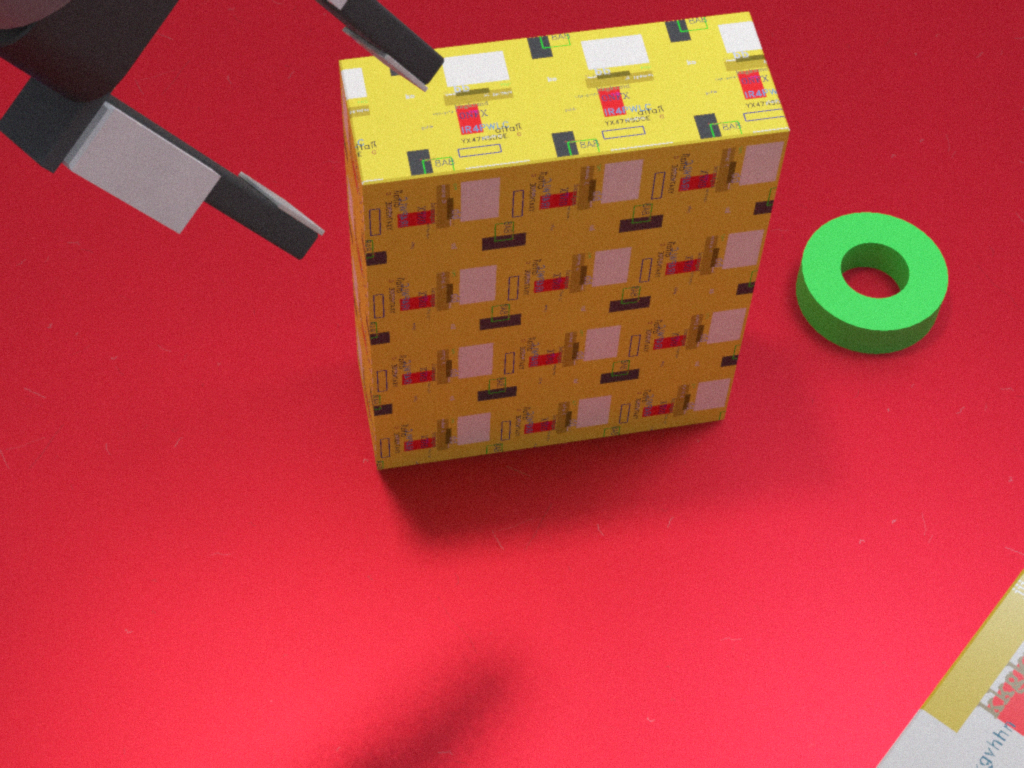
Camera distance of the surface at x=910, y=253?
(a) 202.1 cm
(b) 91.9 cm
(c) 19.0 cm
(d) 41.8 cm
Answer:
(b) 91.9 cm
Camera distance of the box located at x=557, y=234?
(a) 125.2 cm
(b) 74.8 cm
Answer:
(b) 74.8 cm
Camera distance of the surface at x=666, y=763?
(a) 79.9 cm
(b) 138.8 cm
(c) 46.0 cm
Answer:
(a) 79.9 cm
Camera distance of the surface at x=650, y=10?
(a) 41.2 cm
(b) 102.4 cm
(c) 161.6 cm
(d) 64.9 cm
Answer:
(b) 102.4 cm
Camera distance of the surface at x=718, y=503?
(a) 12.1 cm
(b) 23.3 cm
(c) 44.9 cm
(d) 86.5 cm
Answer:
(d) 86.5 cm
